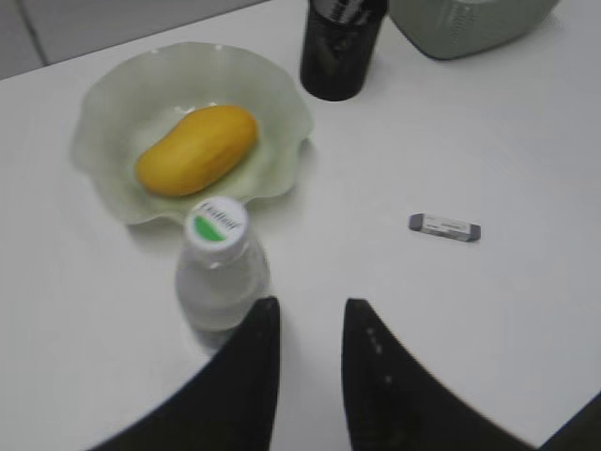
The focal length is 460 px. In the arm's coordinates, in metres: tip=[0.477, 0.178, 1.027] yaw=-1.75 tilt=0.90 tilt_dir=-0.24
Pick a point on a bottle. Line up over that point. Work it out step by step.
Bottle: at (222, 274)
Going straight down, the gripper lands at: (274, 432)
Error right in the image: about -0.038 m
Error up in the image: about 0.069 m
Image right, in the arm's axes = (cos(yaw), sin(yaw)) = (cos(-1.75), sin(-1.75)) = (-0.178, -0.984)
Image up, in the arm's axes = (-sin(yaw), cos(yaw)) = (0.984, -0.178)
Move = error right * image right + error up * image up = -0.038 * (-0.178, -0.984) + 0.069 * (0.984, -0.178) = (0.075, 0.025) m
Goal = tip + move = (0.477, 0.178) + (0.075, 0.025) = (0.552, 0.203) m
Length of the move = sqrt(0.075^2 + 0.025^2) = 0.079 m
Already lined up (within 0.02 m)? 0.079 >= 0.02, so no
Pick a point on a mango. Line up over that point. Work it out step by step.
Mango: at (209, 141)
Going straight down, the gripper lands at: (274, 432)
Error right in the image: about -0.069 m
Error up in the image: about 0.230 m
Image right, in the arm's axes = (cos(yaw), sin(yaw)) = (cos(-1.75), sin(-1.75)) = (-0.178, -0.984)
Image up, in the arm's axes = (-sin(yaw), cos(yaw)) = (0.984, -0.178)
Move = error right * image right + error up * image up = -0.069 * (-0.178, -0.984) + 0.230 * (0.984, -0.178) = (0.239, 0.027) m
Goal = tip + move = (0.477, 0.178) + (0.239, 0.027) = (0.716, 0.205) m
Length of the move = sqrt(0.239^2 + 0.027^2) = 0.241 m
Already lined up (within 0.02 m)? 0.241 >= 0.02, so no
